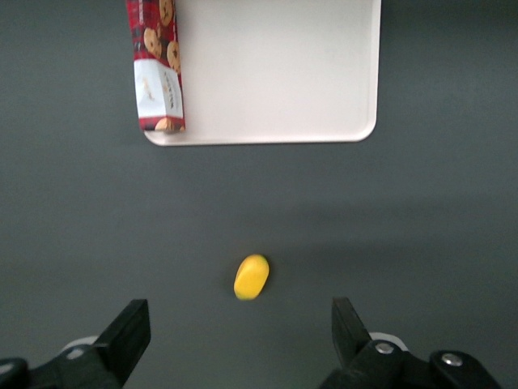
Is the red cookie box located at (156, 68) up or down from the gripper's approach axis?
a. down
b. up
b.
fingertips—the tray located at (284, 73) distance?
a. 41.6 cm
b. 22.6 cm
a.
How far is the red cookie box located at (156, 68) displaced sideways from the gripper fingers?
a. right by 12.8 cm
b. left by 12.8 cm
b.
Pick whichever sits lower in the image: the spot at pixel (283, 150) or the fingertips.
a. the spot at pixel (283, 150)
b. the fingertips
b.
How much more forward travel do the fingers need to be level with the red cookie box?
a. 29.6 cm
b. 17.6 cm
a.
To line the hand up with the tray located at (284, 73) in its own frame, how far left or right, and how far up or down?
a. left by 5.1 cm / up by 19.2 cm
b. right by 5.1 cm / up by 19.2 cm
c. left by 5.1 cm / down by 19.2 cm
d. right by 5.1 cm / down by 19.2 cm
b.
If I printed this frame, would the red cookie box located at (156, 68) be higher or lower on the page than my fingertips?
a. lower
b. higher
b.
